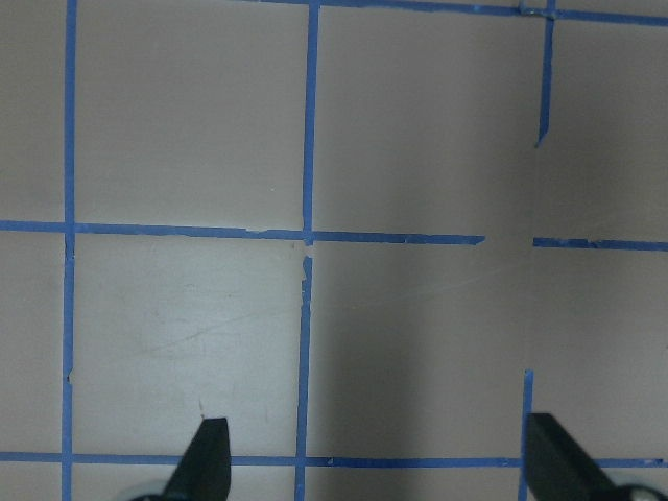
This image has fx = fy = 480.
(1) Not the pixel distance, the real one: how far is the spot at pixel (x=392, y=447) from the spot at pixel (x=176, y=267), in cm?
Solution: 29.7 centimetres.
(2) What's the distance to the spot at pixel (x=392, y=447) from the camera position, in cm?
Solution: 51.8 centimetres.
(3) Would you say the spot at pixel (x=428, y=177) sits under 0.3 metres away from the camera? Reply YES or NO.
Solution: NO.
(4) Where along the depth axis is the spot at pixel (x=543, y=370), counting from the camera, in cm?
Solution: 52.2 centimetres.
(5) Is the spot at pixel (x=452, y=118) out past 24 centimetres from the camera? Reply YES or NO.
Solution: YES.
